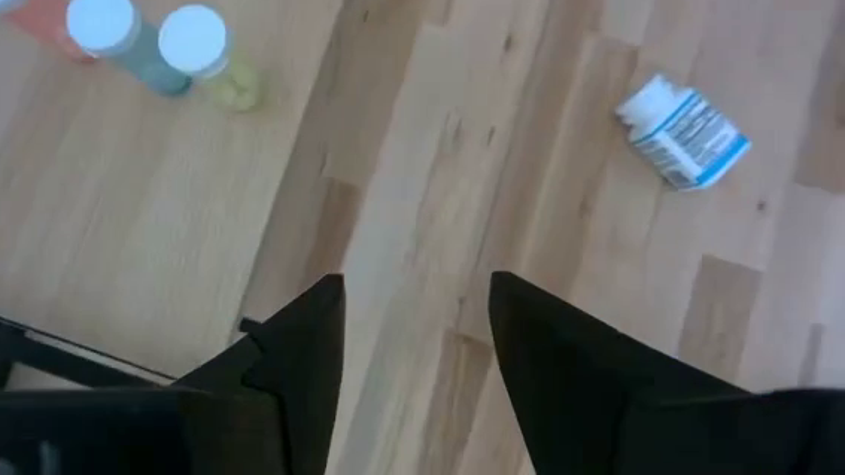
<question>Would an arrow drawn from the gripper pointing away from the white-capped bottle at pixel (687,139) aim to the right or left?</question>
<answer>left</answer>
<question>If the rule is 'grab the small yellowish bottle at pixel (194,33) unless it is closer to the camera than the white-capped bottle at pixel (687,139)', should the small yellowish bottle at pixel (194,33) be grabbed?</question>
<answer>no</answer>
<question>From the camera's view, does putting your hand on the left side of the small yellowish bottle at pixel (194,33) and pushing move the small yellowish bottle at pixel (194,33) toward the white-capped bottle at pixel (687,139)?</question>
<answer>yes</answer>
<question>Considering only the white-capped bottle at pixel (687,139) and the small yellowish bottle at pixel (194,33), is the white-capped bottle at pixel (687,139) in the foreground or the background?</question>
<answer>the background</answer>
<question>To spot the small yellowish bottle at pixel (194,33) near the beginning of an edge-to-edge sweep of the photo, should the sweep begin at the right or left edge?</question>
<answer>left</answer>
